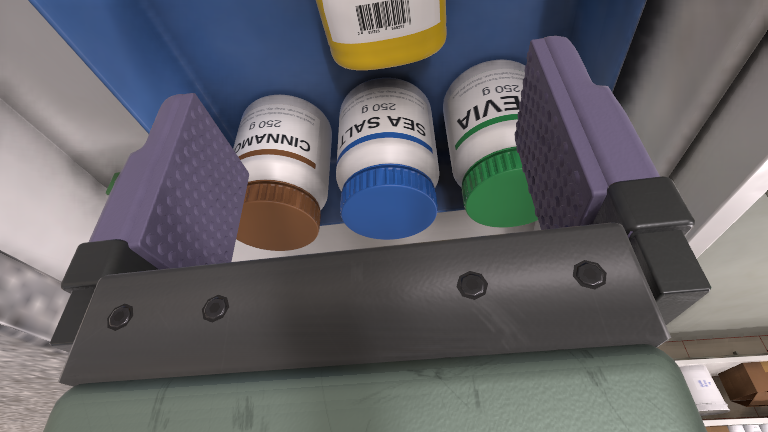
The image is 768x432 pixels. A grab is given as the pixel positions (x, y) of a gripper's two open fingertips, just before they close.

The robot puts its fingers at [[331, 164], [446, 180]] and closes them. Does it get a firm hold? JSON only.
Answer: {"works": true}

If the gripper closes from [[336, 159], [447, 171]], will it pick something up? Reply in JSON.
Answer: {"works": true}

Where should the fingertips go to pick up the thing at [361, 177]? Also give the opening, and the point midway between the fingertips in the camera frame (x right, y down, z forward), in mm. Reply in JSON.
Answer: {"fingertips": [[327, 180], [446, 178]], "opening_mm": 90, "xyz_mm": [2, -28, 305]}

